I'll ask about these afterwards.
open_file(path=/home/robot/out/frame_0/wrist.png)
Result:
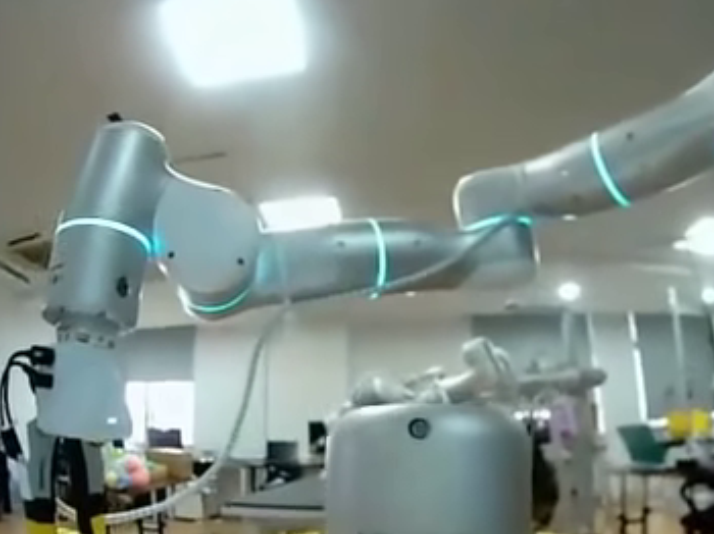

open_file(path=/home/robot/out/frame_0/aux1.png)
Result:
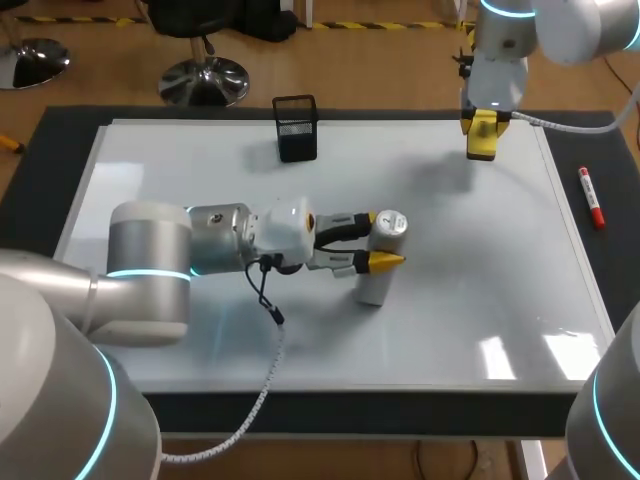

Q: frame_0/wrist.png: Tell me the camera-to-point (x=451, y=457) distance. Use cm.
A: 8 centimetres
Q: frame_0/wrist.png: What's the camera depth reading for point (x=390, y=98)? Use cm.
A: 228 centimetres
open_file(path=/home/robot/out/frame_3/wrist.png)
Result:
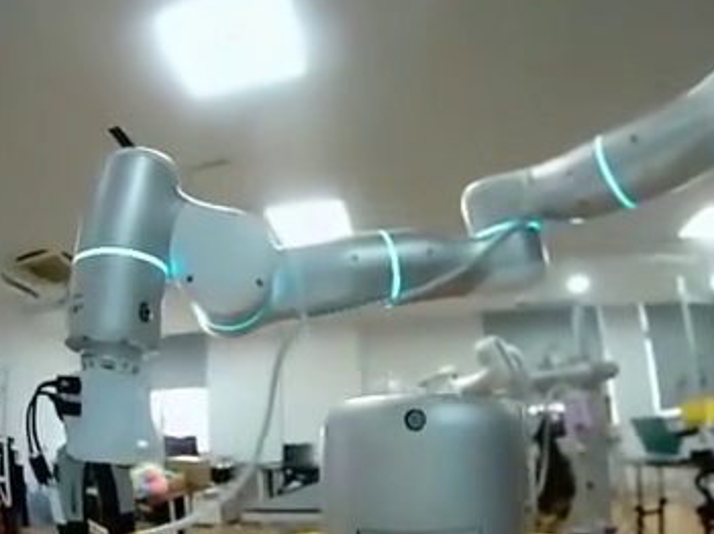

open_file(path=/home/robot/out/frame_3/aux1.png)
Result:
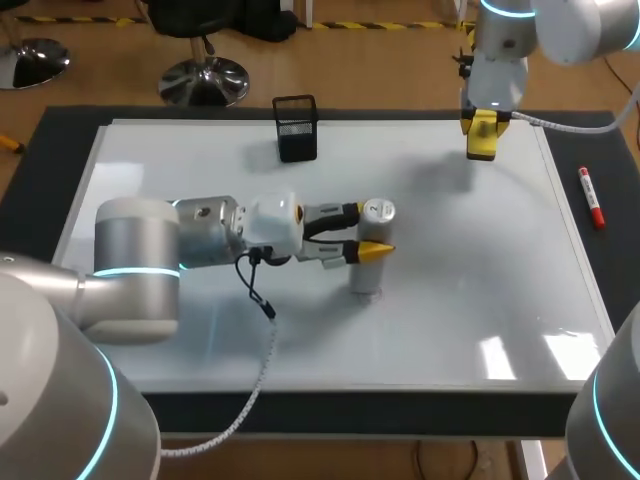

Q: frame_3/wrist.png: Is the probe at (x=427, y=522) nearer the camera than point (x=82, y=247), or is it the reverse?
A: The probe at (x=427, y=522)
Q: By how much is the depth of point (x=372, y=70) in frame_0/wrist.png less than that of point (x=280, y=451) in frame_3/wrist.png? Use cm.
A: 234 centimetres
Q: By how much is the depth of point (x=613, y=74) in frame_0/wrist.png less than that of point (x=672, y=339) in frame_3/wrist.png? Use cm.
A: 220 centimetres
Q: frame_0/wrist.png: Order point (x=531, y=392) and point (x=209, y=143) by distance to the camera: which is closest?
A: Point (x=531, y=392)
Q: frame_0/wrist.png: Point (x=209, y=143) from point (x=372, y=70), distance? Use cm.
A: 110 centimetres
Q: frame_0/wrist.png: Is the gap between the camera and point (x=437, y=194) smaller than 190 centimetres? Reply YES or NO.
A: NO
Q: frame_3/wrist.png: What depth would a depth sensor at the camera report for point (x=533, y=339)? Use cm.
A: 470 centimetres
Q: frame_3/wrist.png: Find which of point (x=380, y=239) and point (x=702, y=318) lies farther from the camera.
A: Point (x=702, y=318)
